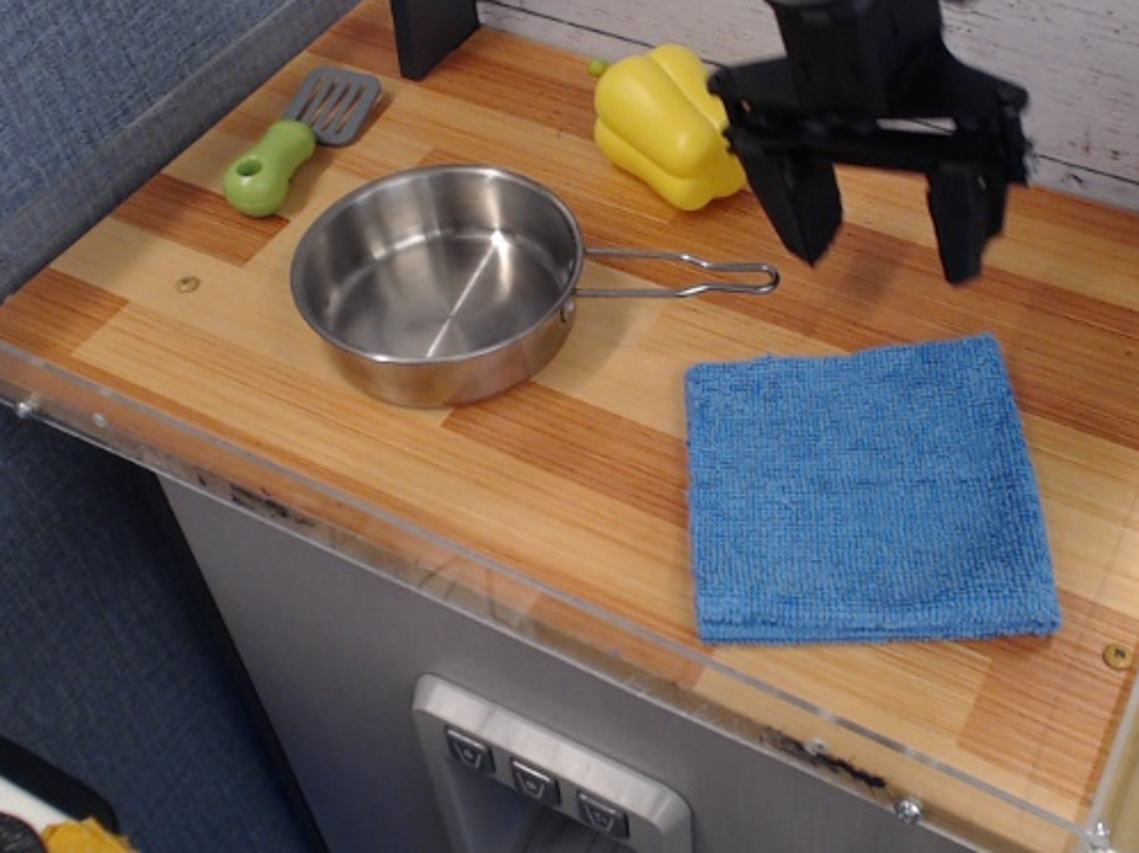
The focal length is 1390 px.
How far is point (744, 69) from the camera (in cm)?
43.5
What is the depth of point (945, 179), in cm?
40.1
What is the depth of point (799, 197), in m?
0.45
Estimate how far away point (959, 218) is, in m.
0.41
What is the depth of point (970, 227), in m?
0.41
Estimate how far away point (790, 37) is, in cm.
39.4
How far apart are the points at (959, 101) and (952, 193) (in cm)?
2.7
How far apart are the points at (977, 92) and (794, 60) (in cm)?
5.3
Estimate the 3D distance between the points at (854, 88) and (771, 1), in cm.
3.7
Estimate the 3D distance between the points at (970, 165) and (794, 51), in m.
0.06
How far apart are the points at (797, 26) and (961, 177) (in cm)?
6.4
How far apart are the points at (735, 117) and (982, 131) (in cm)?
8.3
